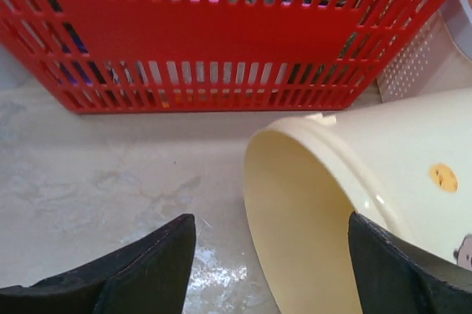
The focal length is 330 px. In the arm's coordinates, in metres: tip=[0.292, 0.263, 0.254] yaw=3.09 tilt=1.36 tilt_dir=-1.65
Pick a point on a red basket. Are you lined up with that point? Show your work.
Red basket: pixel (304, 43)
Where the gripper would land, going straight down: (244, 298)
Offset right in the image ≈ 0.042 m
Offset up in the image ≈ 0.224 m
Image right, in the arm's axes = (cos(yaw), sin(yaw)) = (cos(3.09), sin(3.09)) = (-0.999, 0.052)
Image up, in the arm's axes = (-sin(yaw), cos(yaw)) = (-0.052, -0.999)
Move = offset right × image right + offset up × image up = 0.042 × (-0.999, 0.052) + 0.224 × (-0.052, -0.999) = (-0.054, -0.222) m
New position = tip + move = (0.292, 0.263) + (-0.054, -0.222) = (0.238, 0.041) m
Distance to move = √((-0.054)² + (-0.222)²) = 0.228 m
Lined up (within 0.02 m)? 0.228 ≥ 0.02, so no
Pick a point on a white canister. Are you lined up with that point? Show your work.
White canister: pixel (438, 166)
Where the gripper would land, going straight down: (244, 298)
Offset right in the image ≈ 0.092 m
Offset up in the image ≈ 0.037 m
Image right, in the arm's axes = (cos(yaw), sin(yaw)) = (cos(3.09), sin(3.09)) = (-0.999, 0.052)
Image up, in the arm's axes = (-sin(yaw), cos(yaw)) = (-0.052, -0.999)
Move = offset right × image right + offset up × image up = 0.092 × (-0.999, 0.052) + 0.037 × (-0.052, -0.999) = (-0.094, -0.032) m
New position = tip + move = (0.292, 0.263) + (-0.094, -0.032) = (0.198, 0.231) m
Distance to move = √((-0.094)² + (-0.032)²) = 0.099 m
Lined up (within 0.02 m)? 0.099 ≥ 0.02, so no
